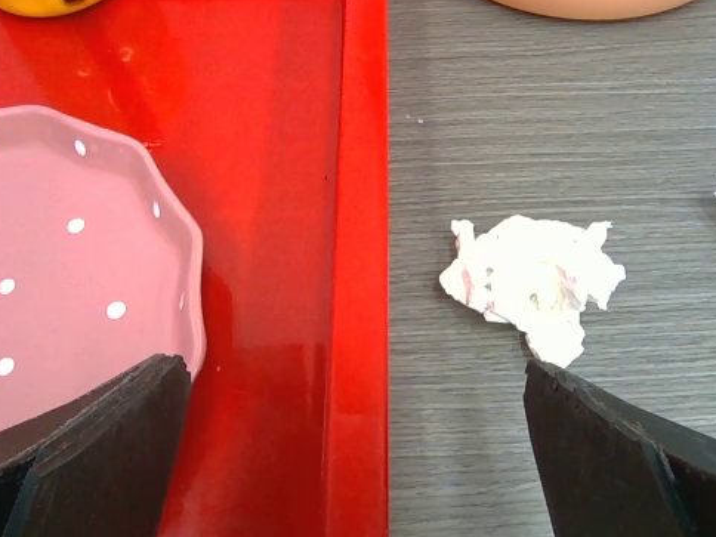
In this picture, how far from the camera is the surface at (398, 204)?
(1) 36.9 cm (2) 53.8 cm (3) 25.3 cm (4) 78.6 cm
3
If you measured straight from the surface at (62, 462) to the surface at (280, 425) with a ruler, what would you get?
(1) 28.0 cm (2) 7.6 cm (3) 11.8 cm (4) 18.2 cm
3
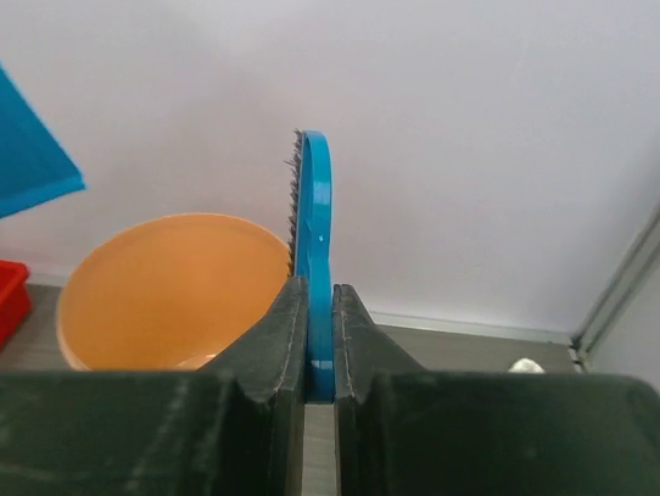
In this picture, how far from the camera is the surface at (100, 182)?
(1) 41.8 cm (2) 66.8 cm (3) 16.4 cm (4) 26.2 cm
2
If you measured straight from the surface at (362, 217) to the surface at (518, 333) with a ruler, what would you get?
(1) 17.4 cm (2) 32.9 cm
2
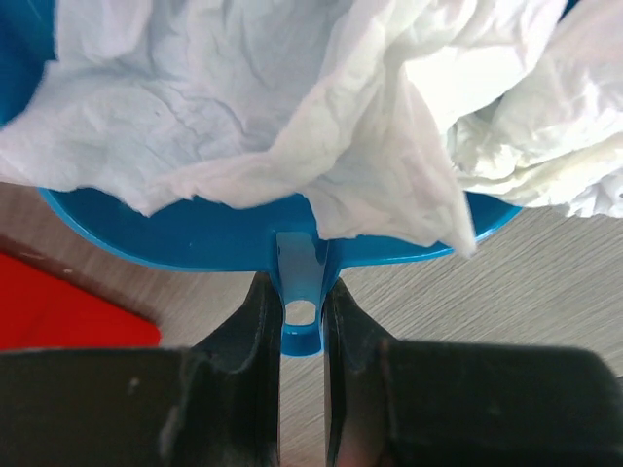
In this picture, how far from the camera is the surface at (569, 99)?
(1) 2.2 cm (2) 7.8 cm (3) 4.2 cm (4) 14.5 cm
2
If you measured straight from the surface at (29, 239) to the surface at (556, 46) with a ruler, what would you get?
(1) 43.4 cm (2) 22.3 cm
2
